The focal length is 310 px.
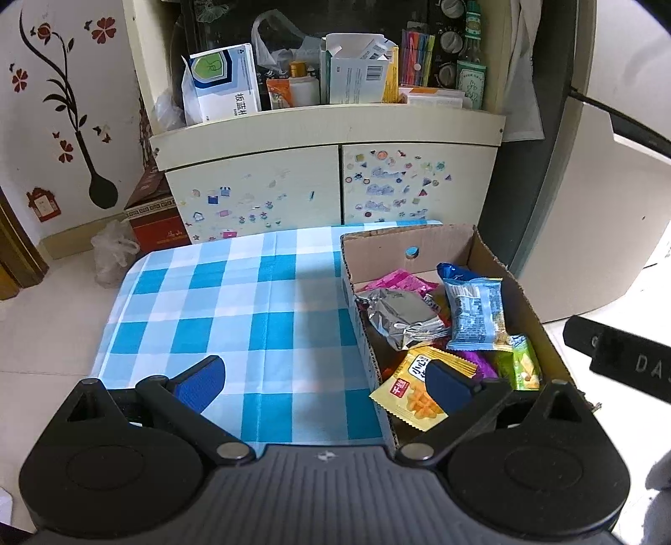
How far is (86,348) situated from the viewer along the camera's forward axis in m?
0.687

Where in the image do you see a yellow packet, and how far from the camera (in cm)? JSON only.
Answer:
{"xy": [413, 389], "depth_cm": 22.9}

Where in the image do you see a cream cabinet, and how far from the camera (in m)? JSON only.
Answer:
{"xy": [331, 185], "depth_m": 0.450}

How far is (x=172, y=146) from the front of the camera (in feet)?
1.203

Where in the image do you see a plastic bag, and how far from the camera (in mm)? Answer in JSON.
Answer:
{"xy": [111, 251], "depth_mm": 731}

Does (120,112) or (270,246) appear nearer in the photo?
(270,246)

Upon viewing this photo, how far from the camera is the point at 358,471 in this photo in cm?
5.6

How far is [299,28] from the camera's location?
0.352m

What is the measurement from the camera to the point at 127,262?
75.8 centimetres

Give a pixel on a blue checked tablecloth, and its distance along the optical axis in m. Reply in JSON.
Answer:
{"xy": [235, 309], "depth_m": 0.398}

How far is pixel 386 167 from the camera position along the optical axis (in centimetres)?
43.4

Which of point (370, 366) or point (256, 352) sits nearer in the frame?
point (370, 366)

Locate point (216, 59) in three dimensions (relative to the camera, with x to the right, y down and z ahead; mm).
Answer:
(-146, -303, 313)

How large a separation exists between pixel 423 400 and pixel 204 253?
0.399 meters

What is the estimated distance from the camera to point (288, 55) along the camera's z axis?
1.220 feet

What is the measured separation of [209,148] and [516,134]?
1.605 ft

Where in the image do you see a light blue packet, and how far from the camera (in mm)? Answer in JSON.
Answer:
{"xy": [475, 313], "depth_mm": 275}

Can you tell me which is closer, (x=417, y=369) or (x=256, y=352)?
(x=417, y=369)

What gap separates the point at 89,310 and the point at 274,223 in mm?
741

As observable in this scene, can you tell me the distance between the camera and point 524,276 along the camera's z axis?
19.92 inches

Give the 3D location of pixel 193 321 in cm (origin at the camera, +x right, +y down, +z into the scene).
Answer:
(-17.8, 4.4, 38.9)

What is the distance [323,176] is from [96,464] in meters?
0.444

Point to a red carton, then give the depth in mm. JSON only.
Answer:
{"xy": [155, 217], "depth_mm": 628}
